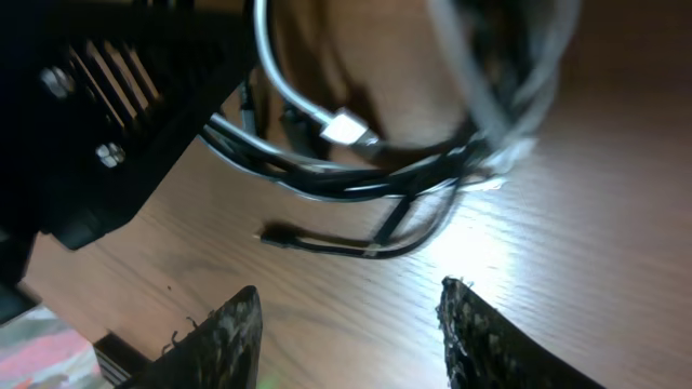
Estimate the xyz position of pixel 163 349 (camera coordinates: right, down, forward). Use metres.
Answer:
(-0.186, 0.162, 0.361)

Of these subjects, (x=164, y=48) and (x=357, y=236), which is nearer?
(x=164, y=48)

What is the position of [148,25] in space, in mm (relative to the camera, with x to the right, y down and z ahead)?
(-55, -47, 98)

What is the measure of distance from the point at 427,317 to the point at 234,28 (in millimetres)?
157

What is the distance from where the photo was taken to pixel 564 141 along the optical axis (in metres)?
0.124

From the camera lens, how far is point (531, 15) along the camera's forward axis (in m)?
0.116

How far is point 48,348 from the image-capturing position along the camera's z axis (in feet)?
2.449

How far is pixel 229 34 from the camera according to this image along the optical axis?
11.4cm

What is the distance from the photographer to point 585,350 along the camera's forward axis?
0.479 feet

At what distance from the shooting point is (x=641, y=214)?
0.120 metres

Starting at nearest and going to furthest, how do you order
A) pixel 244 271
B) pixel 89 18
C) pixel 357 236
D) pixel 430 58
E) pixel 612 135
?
pixel 89 18 → pixel 612 135 → pixel 430 58 → pixel 357 236 → pixel 244 271

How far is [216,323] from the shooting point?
7.3 cm

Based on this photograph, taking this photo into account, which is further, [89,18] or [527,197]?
[527,197]

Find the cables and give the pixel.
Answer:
[359,182]

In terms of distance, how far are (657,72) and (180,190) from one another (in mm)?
259

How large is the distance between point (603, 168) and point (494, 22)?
0.064 metres

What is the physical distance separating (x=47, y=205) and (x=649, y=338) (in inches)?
8.09

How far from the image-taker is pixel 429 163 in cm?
15.1
